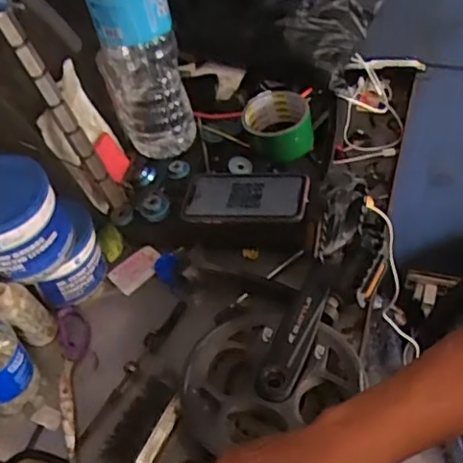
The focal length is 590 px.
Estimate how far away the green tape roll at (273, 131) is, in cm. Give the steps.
Opposite edges: (243, 126), (313, 126)
Physical size across the view ~ 9.1 cm
Apparent size = 313 - 243 = 70 px
Distance = focal length * physical size / apparent size = 590 * 9.1 / 70 = 76.7 cm
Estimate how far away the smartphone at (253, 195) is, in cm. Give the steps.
Opposite edges: (185, 199), (308, 199)
Physical size across the view ~ 15.0 cm
Apparent size = 308 - 185 = 123 px
Distance = focal length * physical size / apparent size = 590 * 15.0 / 123 = 72.0 cm
